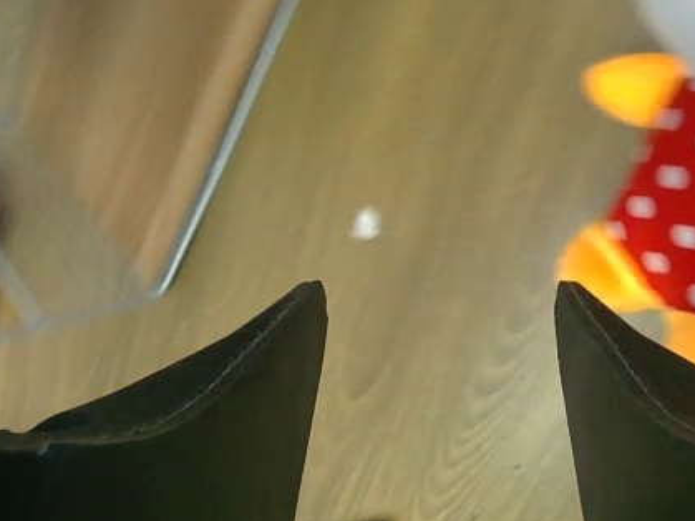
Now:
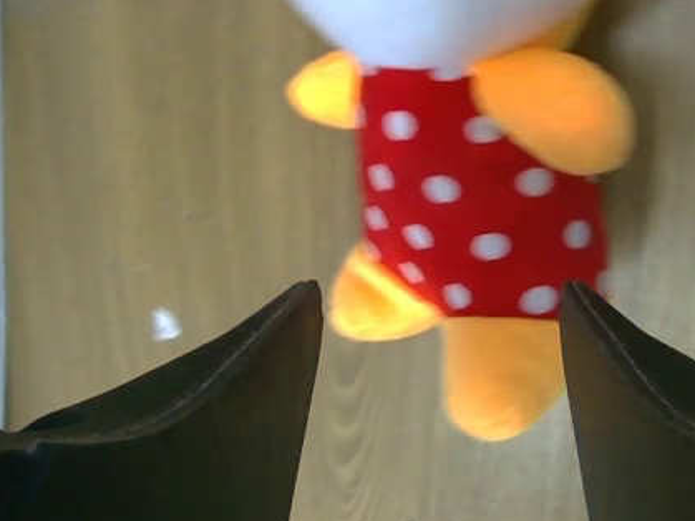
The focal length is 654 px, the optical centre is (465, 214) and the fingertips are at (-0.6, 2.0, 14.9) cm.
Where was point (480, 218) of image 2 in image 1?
out of view
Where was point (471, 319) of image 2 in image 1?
out of view
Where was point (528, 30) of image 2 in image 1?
out of view
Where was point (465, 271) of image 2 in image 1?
out of view
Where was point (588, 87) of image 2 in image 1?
out of view
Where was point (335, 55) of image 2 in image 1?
[654, 60]
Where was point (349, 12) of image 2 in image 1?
out of view
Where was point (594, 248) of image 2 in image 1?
out of view
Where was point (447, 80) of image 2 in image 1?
out of view
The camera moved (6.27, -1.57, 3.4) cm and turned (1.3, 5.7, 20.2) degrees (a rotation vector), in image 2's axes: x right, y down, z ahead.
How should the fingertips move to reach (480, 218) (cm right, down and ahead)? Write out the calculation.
Match in image 1: out of view, so can't triangulate
Depth by eye ≈ 16.8 cm
Right of the camera = (x - centre x) × depth / focal length = (480 - 465) × 16.8 / 654 = 0.4 cm
Down from the camera = (y - centre y) × depth / focal length = (218 - 214) × 16.8 / 654 = 0.1 cm
From the fingertips = (right, down, depth) - fingertips = (0.4, 0.1, 16.8) - (-0.6, 2.0, 14.9) = (1.0, -1.9, 1.9) cm
Between the fingers? no
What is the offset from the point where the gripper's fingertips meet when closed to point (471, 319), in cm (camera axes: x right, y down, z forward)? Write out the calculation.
Match in image 1: out of view, so can't triangulate
Depth by eye ≈ 17.5 cm
Right of the camera = (x - centre x) × depth / focal length = (471 - 465) × 17.5 / 654 = 0.2 cm
Down from the camera = (y - centre y) × depth / focal length = (319 - 214) × 17.5 / 654 = 2.8 cm
From the fingertips = (right, down, depth) - fingertips = (0.2, 2.8, 17.5) - (-0.6, 2.0, 14.9) = (0.8, 0.8, 2.6) cm
Between the fingers? no
